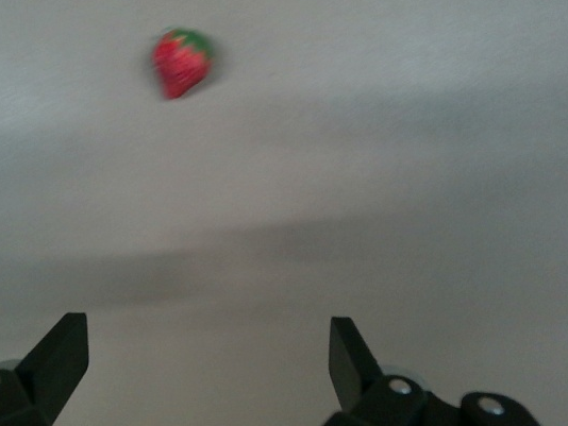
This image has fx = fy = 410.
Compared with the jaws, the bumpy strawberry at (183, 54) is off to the left.
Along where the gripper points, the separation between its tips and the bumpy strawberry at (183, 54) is 62 mm.
